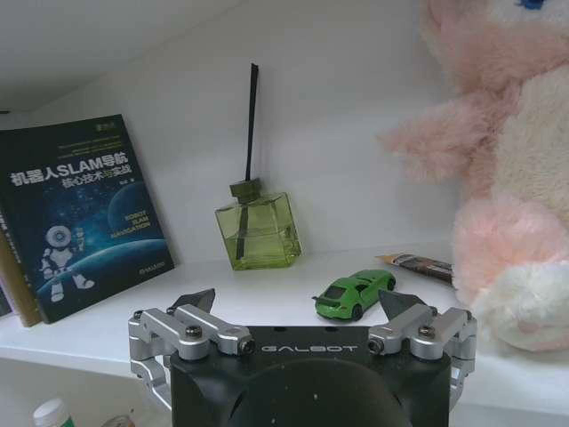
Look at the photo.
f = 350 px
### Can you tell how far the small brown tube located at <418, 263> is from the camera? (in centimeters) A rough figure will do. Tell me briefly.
I'd estimate 32cm.

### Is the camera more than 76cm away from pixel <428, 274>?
No.

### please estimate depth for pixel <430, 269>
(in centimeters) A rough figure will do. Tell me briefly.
Pixel <430, 269> sits about 30cm away.

